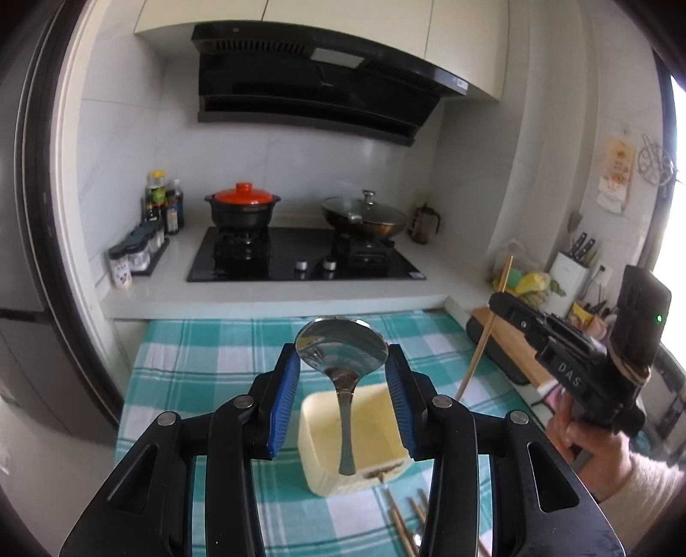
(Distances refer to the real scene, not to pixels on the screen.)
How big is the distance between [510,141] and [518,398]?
85.3cm

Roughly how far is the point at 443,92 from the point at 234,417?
106.4 cm

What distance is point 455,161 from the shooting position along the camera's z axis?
101.3 centimetres

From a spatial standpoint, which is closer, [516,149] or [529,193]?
[516,149]

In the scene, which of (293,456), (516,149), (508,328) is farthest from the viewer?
(516,149)

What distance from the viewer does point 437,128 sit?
1.077 metres

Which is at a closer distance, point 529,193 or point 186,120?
point 186,120

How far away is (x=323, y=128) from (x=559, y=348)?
1.016 meters

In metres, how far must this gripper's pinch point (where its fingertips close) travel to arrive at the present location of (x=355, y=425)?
0.347

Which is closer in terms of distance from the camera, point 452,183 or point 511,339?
point 511,339

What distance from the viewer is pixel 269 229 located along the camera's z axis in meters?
1.033

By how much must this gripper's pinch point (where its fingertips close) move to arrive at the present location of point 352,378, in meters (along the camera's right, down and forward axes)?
(0.005, 0.005, -0.025)

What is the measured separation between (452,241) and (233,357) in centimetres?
97.2

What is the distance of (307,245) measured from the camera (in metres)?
0.947

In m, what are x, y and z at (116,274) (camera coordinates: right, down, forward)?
(-0.580, -0.023, 0.504)

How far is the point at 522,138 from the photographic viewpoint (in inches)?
26.82

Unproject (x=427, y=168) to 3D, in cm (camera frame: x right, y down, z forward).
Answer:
(42.8, -57.1, 117.4)

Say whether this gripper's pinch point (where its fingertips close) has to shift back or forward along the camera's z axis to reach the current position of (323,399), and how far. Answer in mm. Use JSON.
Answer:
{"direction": "forward", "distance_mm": 219}

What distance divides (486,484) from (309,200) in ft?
3.766

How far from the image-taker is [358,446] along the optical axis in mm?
378

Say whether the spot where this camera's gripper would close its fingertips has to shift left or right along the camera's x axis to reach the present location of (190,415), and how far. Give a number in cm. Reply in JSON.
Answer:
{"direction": "left", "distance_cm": 27.0}

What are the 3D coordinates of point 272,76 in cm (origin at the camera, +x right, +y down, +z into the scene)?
(-22.3, -68.1, 65.3)

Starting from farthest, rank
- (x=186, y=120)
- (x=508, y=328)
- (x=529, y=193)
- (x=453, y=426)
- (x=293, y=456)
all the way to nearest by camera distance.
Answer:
(x=529, y=193)
(x=186, y=120)
(x=508, y=328)
(x=293, y=456)
(x=453, y=426)

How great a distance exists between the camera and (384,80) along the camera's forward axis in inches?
28.69

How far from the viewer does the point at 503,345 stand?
0.589 m

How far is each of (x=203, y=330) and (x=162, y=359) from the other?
0.131 meters

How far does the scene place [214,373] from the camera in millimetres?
473
